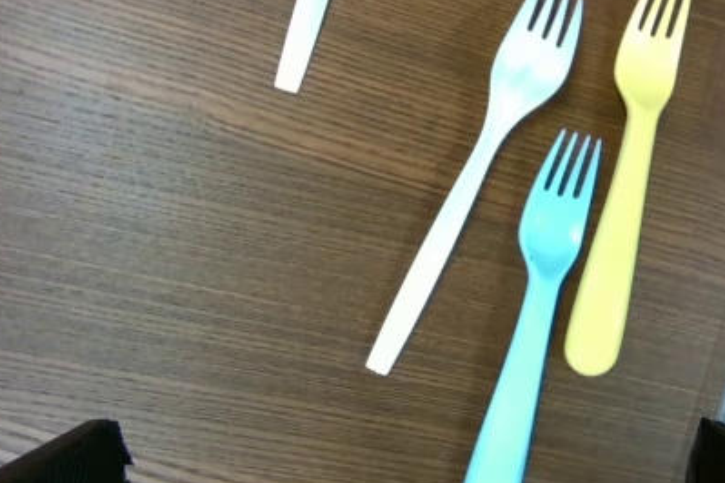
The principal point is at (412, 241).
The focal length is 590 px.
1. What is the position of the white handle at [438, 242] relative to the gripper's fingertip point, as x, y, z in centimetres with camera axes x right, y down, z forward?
(1.2, -3.3, 13.1)
